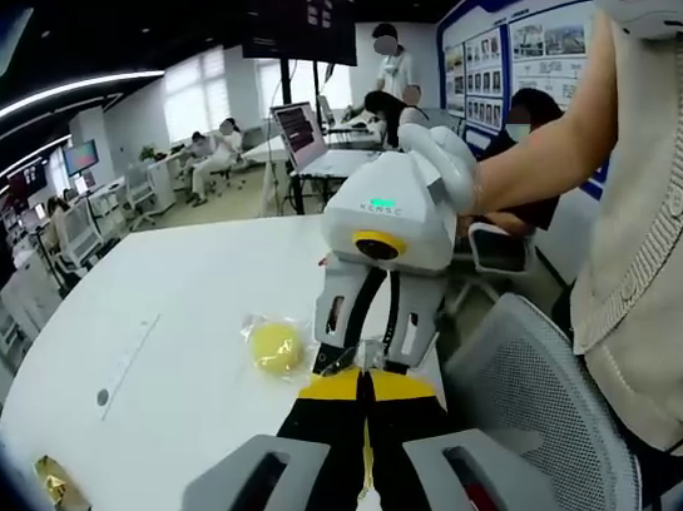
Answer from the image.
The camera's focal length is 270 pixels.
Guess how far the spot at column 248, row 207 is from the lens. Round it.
307 cm.
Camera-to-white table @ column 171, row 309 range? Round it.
50 cm.
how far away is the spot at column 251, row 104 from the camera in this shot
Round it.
407 cm.
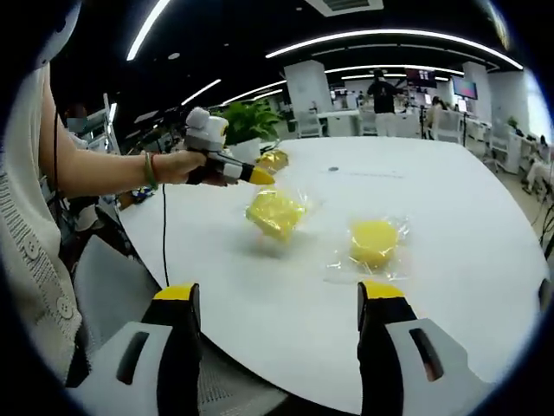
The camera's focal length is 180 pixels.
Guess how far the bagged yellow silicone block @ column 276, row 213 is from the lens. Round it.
34 cm.
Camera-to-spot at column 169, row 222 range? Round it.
56 cm.
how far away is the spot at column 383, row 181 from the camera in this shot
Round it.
46 cm.
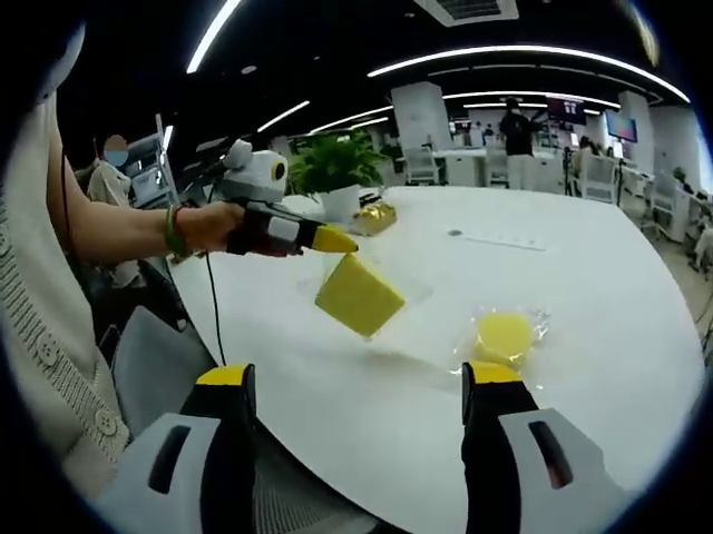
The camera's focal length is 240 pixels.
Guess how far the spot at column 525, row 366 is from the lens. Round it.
22 cm.
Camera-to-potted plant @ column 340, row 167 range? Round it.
77 cm.
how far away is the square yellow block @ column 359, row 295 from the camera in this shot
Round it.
26 cm.
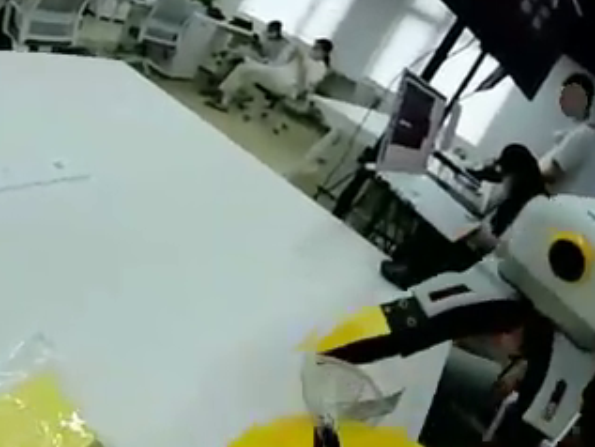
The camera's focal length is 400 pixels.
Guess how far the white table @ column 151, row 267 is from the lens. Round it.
45 cm.
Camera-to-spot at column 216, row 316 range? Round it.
44 cm.
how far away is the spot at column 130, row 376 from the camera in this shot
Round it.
32 cm.
